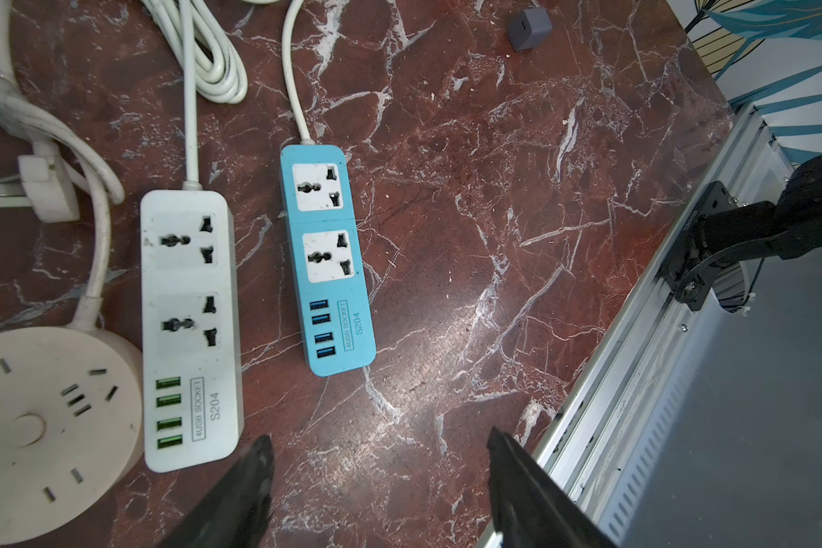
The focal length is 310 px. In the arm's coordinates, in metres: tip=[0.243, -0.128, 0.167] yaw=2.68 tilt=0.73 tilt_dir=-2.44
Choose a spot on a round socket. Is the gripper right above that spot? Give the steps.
Round socket: at (35, 427)
Where the gripper would land: (316, 381)
Error right in the picture ≈ -0.150 m
Error up in the picture ≈ -0.011 m
Picture right, in the arm's axes = (cos(yaw), sin(yaw)) = (cos(2.68), sin(2.68)) = (-0.895, 0.445)
Picture up, in the arm's axes = (-sin(yaw), cos(yaw)) = (-0.445, -0.895)
Move = error right × picture right + error up × picture up = -0.150 × (-0.895, 0.445) + (-0.011) × (-0.445, -0.895) = (0.139, -0.057) m
New position = tip + move = (0.243, -0.128) + (0.139, -0.057) = (0.382, -0.185) m
Distance to move = √(0.139² + (-0.057)²) = 0.150 m
Lined up (within 0.02 m)? 0.150 ≥ 0.02, so no
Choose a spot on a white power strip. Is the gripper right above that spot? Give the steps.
White power strip: at (188, 327)
Where the gripper would land: (316, 381)
Error right in the picture ≈ -0.084 m
Error up in the picture ≈ 0.038 m
Picture right, in the arm's axes = (cos(yaw), sin(yaw)) = (cos(2.68), sin(2.68)) = (-0.895, 0.445)
Picture up, in the arm's axes = (-sin(yaw), cos(yaw)) = (-0.445, -0.895)
Move = error right × picture right + error up × picture up = -0.084 × (-0.895, 0.445) + 0.038 × (-0.445, -0.895) = (0.058, -0.071) m
New position = tip + move = (0.243, -0.128) + (0.058, -0.071) = (0.301, -0.199) m
Distance to move = √(0.058² + (-0.071)²) = 0.092 m
Lined up (within 0.02 m)? 0.092 ≥ 0.02, so no
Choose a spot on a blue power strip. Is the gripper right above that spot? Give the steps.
Blue power strip: at (328, 260)
Where the gripper would land: (316, 381)
Error right in the picture ≈ 0.001 m
Error up in the picture ≈ 0.083 m
Picture right, in the arm's axes = (cos(yaw), sin(yaw)) = (cos(2.68), sin(2.68)) = (-0.895, 0.445)
Picture up, in the arm's axes = (-sin(yaw), cos(yaw)) = (-0.445, -0.895)
Move = error right × picture right + error up × picture up = 0.001 × (-0.895, 0.445) + 0.083 × (-0.445, -0.895) = (-0.038, -0.074) m
New position = tip + move = (0.243, -0.128) + (-0.038, -0.074) = (0.205, -0.202) m
Distance to move = √((-0.038)² + (-0.074)²) = 0.083 m
Lined up (within 0.02 m)? 0.083 ≥ 0.02, so no
